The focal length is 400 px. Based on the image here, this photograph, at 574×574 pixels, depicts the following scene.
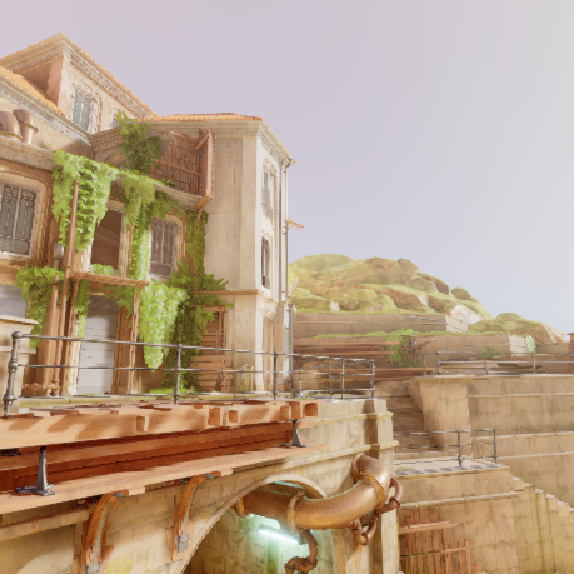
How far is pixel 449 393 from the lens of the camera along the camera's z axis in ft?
41.6

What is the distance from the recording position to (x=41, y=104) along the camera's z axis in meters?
19.6

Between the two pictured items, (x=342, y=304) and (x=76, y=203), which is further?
(x=342, y=304)

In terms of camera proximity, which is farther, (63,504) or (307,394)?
(307,394)

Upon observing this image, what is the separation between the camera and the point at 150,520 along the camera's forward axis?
5.27m

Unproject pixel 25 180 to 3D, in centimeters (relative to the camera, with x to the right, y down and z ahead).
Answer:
(-954, -384, 1618)

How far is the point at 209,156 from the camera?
62.5 ft

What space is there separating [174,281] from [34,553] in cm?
1456

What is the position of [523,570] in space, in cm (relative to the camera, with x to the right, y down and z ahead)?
(623, 750, 950)

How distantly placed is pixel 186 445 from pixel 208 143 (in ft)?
53.4

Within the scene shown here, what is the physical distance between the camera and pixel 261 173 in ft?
67.6

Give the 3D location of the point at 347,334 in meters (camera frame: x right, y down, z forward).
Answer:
(3.47, 2.75, 22.38)

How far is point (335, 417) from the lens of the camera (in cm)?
825

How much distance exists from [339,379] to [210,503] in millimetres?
13129

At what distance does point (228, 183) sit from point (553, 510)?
18.0 metres

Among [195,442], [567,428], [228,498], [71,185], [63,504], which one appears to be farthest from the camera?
[71,185]

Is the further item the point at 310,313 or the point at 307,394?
the point at 310,313

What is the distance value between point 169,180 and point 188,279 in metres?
4.37

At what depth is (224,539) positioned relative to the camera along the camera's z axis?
10.3m

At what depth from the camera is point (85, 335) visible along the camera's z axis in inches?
635

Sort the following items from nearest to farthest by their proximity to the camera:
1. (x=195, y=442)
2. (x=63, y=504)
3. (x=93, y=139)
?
(x=63, y=504) → (x=195, y=442) → (x=93, y=139)

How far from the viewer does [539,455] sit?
42.6 feet

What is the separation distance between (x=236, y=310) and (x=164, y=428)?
13.2 meters
